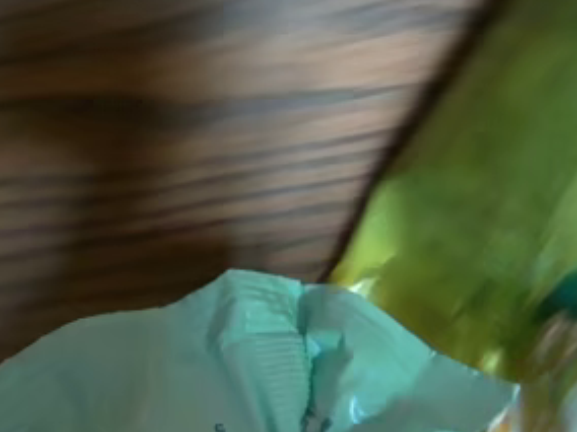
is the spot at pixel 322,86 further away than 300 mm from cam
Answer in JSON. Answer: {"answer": false}
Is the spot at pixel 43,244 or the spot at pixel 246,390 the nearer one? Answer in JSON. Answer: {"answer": "spot at pixel 246,390"}
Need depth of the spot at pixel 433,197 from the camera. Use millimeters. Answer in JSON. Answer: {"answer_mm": 123}
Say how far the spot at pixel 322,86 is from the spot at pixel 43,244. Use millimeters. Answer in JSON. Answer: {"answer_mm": 63}
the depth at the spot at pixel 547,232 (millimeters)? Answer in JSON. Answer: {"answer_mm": 100}
